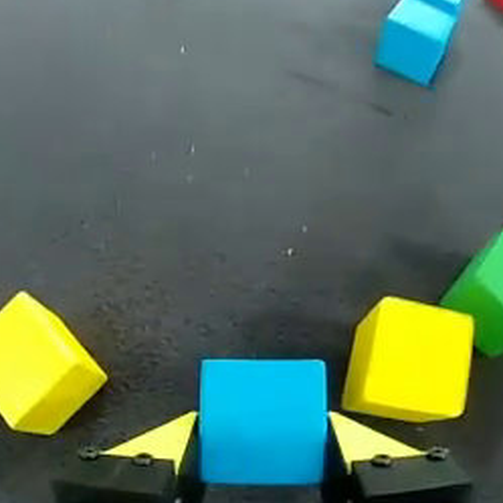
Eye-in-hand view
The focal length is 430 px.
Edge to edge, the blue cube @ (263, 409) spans 0.031 m.
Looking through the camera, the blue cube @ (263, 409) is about 0.099 m away.
